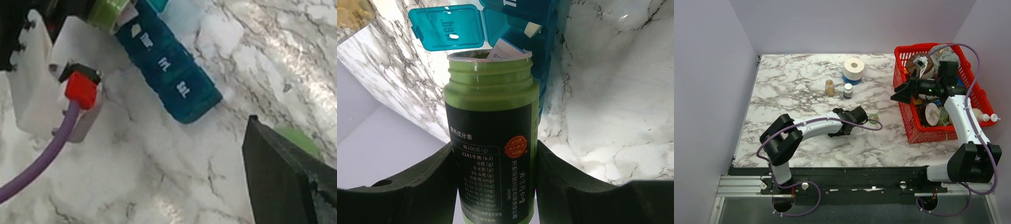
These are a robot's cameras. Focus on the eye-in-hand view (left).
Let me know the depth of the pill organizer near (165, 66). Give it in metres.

0.422

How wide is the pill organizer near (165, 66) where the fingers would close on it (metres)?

0.040

